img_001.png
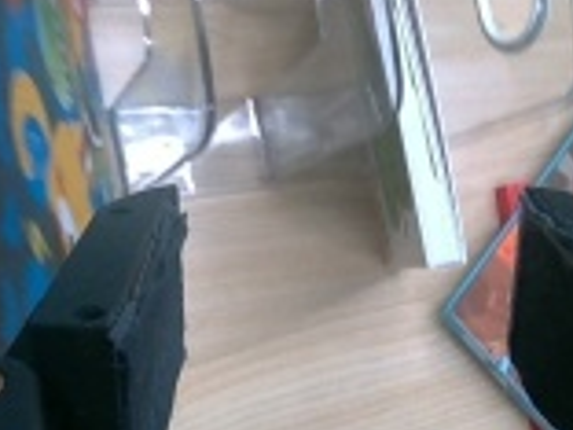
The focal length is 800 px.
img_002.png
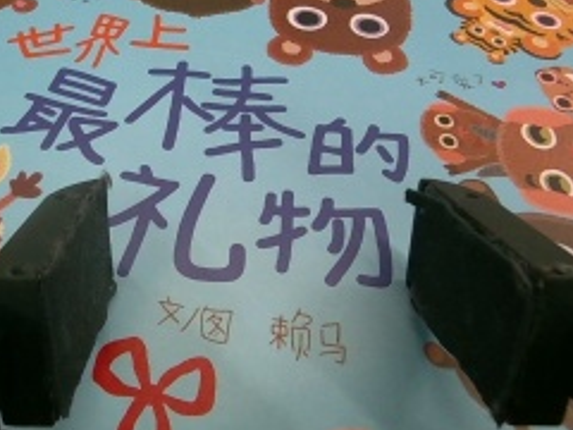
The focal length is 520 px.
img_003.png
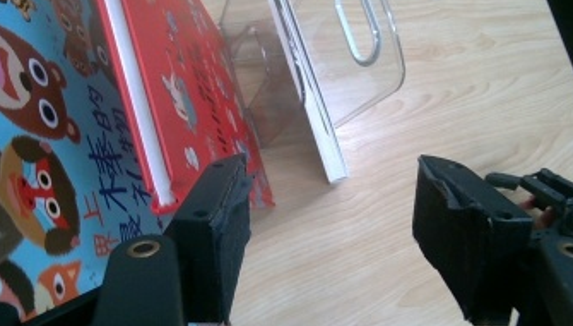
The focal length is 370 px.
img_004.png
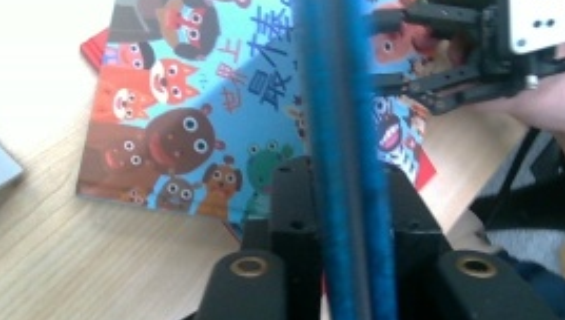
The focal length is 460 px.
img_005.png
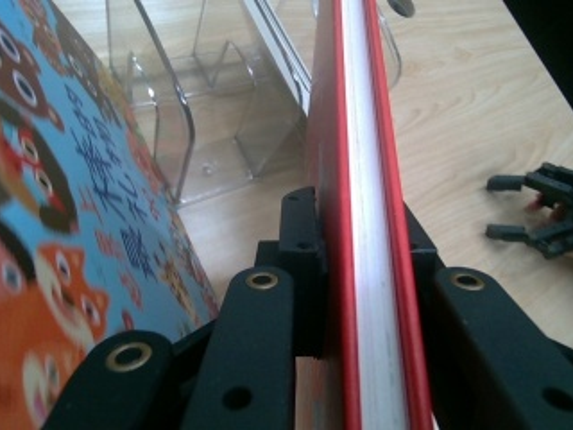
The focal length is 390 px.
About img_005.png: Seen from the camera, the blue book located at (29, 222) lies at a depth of 9.9 cm.
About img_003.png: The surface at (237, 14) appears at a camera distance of 38.3 cm.
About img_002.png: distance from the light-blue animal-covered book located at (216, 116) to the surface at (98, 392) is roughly 7.1 cm
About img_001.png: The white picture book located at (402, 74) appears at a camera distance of 30.9 cm.
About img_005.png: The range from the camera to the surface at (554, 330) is 44.7 cm.
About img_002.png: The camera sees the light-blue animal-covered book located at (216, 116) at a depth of 13.1 cm.
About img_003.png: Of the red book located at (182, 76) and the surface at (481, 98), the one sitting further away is the surface at (481, 98).
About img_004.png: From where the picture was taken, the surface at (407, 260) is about 8.0 cm away.
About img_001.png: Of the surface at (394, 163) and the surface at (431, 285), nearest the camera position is the surface at (394, 163).
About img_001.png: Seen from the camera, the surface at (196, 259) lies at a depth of 39.5 cm.
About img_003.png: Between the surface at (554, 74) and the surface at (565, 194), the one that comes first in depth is the surface at (565, 194).
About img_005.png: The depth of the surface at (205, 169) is 35.4 cm.
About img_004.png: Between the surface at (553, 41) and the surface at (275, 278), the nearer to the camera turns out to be the surface at (275, 278).
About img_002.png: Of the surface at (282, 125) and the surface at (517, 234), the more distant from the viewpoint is the surface at (282, 125).
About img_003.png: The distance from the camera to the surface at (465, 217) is 7.9 cm.
